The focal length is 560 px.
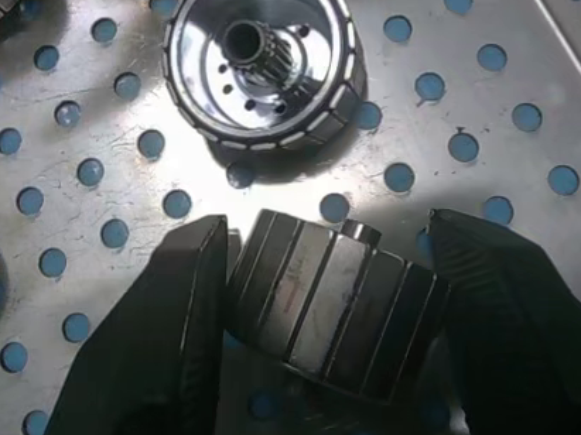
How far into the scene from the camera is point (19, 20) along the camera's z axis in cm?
12.0

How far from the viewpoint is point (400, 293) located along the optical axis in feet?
0.295

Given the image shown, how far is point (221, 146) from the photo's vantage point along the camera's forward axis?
11.4 cm

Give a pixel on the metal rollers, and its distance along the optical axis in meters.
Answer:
[331, 314], 0.089 meters

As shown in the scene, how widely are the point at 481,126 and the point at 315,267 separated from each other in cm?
4.7

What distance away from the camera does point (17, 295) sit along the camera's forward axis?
113 millimetres

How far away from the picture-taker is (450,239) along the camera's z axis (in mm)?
103

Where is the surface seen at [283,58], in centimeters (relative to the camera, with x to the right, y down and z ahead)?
(-0.1, -2.9, 9.9)

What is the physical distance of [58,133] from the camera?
11.7cm

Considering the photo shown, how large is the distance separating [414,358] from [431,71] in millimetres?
56

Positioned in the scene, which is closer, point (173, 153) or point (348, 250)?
point (348, 250)

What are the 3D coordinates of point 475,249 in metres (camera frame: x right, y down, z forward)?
(0.031, 0.005, 0.093)

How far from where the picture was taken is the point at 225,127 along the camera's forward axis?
100mm

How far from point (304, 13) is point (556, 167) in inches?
2.24

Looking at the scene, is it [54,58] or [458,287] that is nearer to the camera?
[458,287]

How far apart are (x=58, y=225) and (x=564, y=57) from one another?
109mm

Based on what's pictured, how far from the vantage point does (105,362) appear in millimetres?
69

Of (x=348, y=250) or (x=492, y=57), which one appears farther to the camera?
(x=492, y=57)
